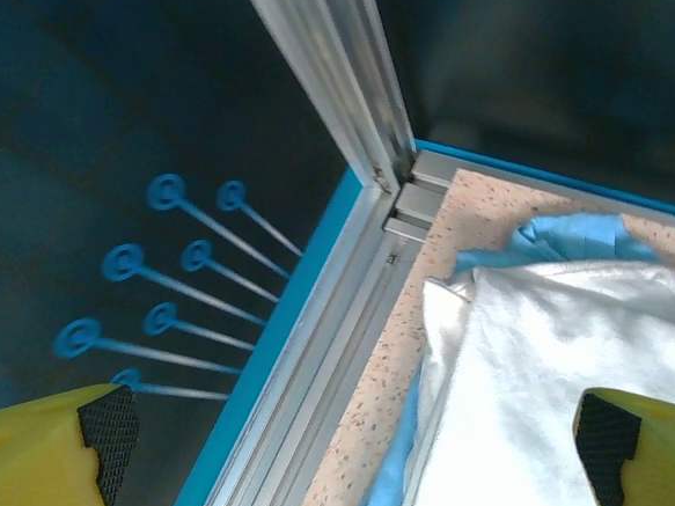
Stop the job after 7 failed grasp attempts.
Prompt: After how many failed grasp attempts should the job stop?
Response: The job should stop after 7 failed grasp attempts.

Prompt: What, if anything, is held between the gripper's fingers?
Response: Nothing

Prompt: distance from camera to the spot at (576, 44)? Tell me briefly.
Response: 0.202 m or so.

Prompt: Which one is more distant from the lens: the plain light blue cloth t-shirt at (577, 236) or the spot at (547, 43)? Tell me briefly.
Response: It would be the plain light blue cloth t-shirt at (577, 236).

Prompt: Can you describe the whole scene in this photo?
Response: Folded white and light blue fabric lies on a pale speckled surface beside a metal frame corner. Dark panels with bright blue edging stand behind it, and one shows a set of blue ring-ended lines. Yellow gripper fingers with black textured pads show at the lower edges.

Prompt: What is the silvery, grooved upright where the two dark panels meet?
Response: It is a metal corner post of the frame.

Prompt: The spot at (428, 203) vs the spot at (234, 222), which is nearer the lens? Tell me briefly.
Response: I'd say the spot at (234, 222).

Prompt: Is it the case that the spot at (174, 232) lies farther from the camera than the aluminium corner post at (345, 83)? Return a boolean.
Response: False

